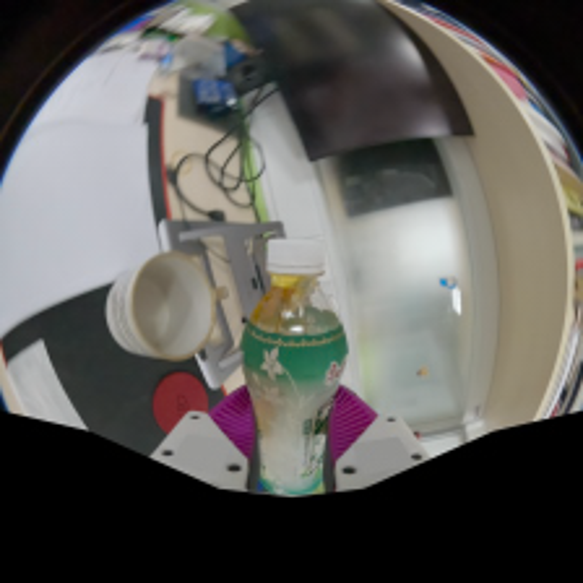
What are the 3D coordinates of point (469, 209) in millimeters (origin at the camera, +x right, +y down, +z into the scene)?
(327, -149, 299)

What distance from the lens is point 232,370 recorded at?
30.9 centimetres

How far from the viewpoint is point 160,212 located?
0.238 meters

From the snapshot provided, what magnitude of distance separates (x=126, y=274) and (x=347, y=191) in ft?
1.286

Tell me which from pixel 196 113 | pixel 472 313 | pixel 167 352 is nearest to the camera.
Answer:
pixel 167 352

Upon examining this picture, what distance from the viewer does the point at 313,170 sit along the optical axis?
388 millimetres

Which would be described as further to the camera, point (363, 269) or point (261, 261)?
point (363, 269)

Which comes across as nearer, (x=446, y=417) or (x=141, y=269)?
(x=141, y=269)

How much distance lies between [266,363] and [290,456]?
0.077 meters

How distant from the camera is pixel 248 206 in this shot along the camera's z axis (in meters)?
0.425

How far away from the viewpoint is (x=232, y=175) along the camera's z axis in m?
0.374

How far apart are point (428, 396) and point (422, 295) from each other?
24.6 cm

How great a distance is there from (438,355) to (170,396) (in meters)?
0.481

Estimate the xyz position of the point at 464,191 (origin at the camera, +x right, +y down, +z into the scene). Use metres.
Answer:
(0.318, -0.183, 0.295)

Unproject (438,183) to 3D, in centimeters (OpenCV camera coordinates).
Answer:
(27.4, -20.1, 32.4)

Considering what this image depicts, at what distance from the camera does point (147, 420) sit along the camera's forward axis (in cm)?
17.5

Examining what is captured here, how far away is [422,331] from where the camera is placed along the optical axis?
0.399 metres

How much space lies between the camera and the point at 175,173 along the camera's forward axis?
25.9cm

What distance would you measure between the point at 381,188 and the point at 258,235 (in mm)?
245

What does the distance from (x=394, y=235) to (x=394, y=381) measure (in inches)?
12.26

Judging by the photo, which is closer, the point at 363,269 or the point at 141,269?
the point at 141,269

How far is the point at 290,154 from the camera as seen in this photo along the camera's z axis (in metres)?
0.397

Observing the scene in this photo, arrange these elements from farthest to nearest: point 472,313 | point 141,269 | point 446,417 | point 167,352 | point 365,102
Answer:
1. point 446,417
2. point 472,313
3. point 365,102
4. point 167,352
5. point 141,269
